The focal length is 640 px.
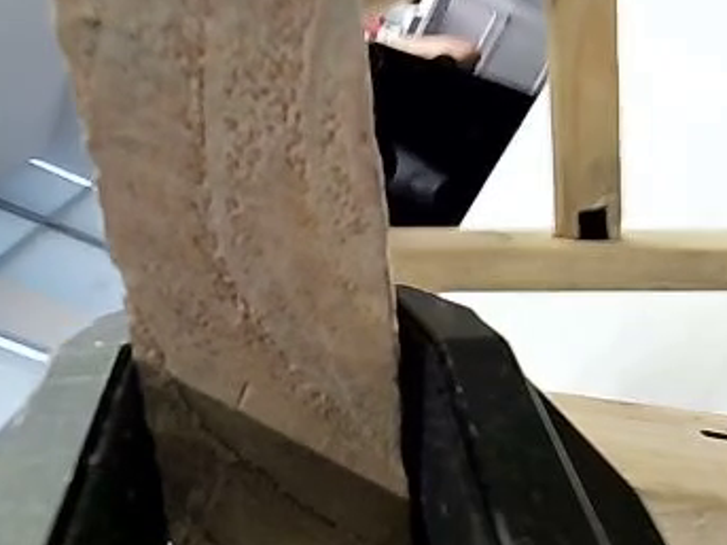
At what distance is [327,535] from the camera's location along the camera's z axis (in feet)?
0.249

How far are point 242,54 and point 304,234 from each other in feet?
0.063

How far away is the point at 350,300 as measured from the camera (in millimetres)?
69

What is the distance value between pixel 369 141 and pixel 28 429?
0.045 m

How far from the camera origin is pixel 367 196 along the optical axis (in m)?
0.067

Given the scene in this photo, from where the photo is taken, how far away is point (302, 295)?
0.068 meters

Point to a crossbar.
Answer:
[605, 261]

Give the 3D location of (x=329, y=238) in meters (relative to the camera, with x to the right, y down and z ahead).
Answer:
(-0.004, -0.004, 0.067)

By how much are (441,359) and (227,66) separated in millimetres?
37

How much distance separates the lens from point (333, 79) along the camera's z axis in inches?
2.55

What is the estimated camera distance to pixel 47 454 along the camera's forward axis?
0.185ft

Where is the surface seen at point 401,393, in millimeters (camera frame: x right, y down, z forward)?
(4, 14, 75)

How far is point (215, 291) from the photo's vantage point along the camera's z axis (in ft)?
0.219

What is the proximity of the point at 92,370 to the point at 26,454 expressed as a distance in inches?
0.47

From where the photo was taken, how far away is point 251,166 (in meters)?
0.065
